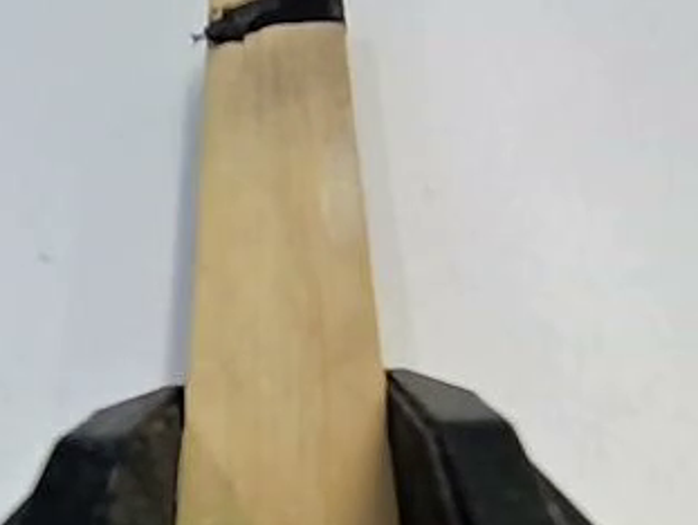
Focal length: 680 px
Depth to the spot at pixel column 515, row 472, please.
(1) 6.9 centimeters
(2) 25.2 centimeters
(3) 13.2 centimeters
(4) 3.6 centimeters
(1)
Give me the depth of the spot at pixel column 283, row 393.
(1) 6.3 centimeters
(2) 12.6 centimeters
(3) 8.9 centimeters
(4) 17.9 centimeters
(3)
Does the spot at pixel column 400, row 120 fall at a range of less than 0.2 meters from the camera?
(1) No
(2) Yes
(2)
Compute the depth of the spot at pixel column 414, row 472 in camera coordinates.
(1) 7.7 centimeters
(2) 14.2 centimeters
(1)
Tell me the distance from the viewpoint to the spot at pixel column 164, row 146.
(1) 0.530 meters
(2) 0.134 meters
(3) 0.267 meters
(2)
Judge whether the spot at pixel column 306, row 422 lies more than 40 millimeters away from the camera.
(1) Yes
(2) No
(1)
